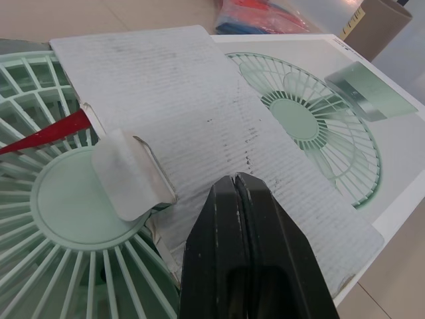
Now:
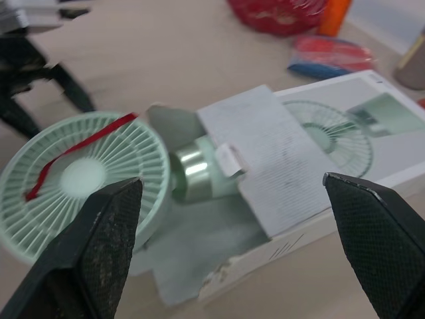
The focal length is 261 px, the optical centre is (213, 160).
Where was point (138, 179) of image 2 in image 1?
on the gripper
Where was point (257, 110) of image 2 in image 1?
[190, 63]
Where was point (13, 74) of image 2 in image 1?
out of view
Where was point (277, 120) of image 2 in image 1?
[227, 84]
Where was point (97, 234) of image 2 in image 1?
on the gripper
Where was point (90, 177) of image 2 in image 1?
out of view
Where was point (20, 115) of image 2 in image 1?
out of view
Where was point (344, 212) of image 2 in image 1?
on the gripper
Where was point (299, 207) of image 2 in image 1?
hidden
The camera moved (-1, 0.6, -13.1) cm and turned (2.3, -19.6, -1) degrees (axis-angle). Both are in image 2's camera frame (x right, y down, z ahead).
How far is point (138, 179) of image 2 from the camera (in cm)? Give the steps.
Match in image 1: it moves with the camera, so can't triangulate
Estimated depth ~ 9.6 cm
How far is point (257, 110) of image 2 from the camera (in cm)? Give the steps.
Match in image 1: (190, 63)
Lens distortion: small
Corrected for the turn = (190, 63) rotated by (-2.3, 19.6, 1) degrees = (282, 73)
Shift in y = 73 - 110 = -37 px
Pixels from centre = 73 - 160 = -87 px
Depth = (focal length * move down - pixels from centre * move ahead) / shift = (261 * 0.6 - (-87) * (-13.1)) / (-37) = (156.6 - 1139.7) / (-37) = -983.1 / (-37) = 26.6 cm
